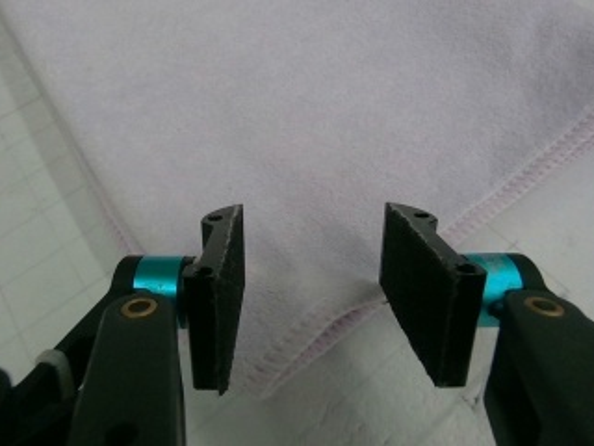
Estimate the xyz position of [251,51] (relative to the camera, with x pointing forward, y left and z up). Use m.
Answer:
(0.179, 0.021, 0.077)

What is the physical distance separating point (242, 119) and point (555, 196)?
11.5cm

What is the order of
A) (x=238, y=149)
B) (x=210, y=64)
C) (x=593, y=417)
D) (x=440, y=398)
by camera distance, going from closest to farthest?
(x=593, y=417)
(x=440, y=398)
(x=238, y=149)
(x=210, y=64)

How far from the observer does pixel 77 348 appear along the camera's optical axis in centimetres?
6.7

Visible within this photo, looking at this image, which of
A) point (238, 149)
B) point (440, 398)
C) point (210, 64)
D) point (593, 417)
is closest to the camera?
point (593, 417)

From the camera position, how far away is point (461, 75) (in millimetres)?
168

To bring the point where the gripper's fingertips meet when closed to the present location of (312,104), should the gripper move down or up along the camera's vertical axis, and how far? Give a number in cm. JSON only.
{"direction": "up", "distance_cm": 5.4}

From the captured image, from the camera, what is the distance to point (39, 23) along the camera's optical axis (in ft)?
0.641

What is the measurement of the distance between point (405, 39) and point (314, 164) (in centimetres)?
7.8

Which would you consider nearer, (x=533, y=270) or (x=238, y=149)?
(x=533, y=270)

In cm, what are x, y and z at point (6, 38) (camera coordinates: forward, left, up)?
(19.1, 14.5, 9.2)

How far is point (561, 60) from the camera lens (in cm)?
16.9

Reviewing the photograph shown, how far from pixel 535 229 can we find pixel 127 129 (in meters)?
0.154

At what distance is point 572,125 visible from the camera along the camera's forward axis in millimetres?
155

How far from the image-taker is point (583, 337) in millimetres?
64

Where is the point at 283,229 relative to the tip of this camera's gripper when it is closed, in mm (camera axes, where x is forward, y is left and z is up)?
(24, 7, 4)

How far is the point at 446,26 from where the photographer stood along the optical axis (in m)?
0.182

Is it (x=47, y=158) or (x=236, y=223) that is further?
(x=47, y=158)

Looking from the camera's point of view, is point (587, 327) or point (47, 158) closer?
point (587, 327)

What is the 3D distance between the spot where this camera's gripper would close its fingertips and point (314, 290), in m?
0.020

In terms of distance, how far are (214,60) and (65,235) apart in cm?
9.7

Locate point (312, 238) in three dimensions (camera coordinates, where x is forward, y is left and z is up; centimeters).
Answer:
(13.5, -0.5, -0.5)

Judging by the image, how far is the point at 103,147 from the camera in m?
0.156

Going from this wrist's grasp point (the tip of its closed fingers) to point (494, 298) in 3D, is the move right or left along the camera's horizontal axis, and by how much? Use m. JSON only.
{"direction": "right", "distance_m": 0.035}

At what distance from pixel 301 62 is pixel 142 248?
0.103 meters

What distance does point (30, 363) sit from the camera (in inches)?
4.46

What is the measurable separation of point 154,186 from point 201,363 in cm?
8.9
